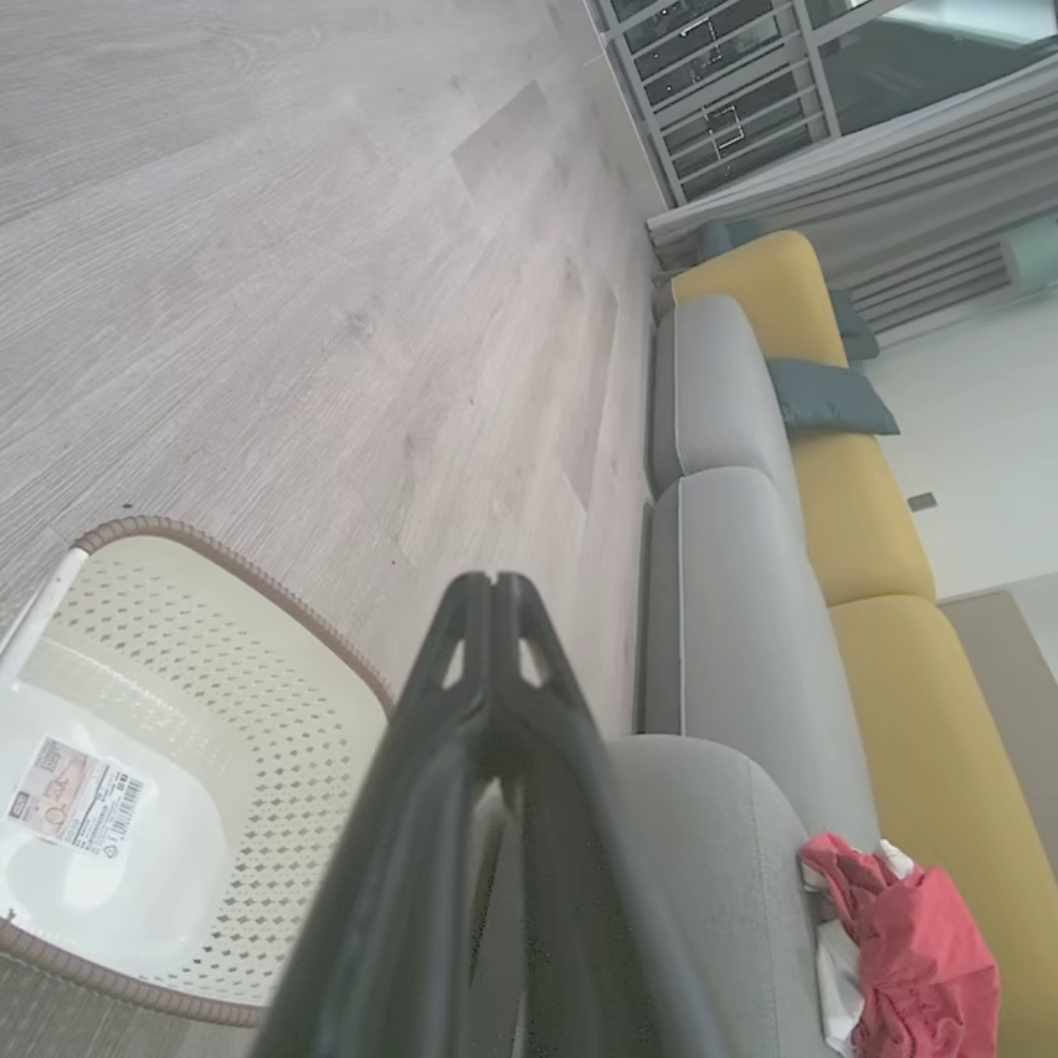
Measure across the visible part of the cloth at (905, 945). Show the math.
True span ≈ 14.7 cm
Endpoints: (817, 959), (978, 935)
Span in the image = √((978 - 817)² + (959 - 935)²) = 163 px
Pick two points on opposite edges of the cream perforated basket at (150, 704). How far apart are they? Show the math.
True span ≈ 23.2 cm
Endpoints: (39, 965), (218, 546)
Span in the image = √((218 - 39)² + (965 - 546)²) = 456 px
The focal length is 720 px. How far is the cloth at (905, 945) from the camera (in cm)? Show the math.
Depth = focal length × true span / span in the image = 720 × 14.7 / 163 = 64.9 cm
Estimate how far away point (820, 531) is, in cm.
249.2
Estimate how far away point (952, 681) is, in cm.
195.9
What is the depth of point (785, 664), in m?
1.378
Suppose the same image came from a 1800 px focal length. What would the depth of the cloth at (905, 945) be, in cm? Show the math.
Depth = focal length × true span / span in the image = 1800 × 14.7 / 163 = 162.3 cm
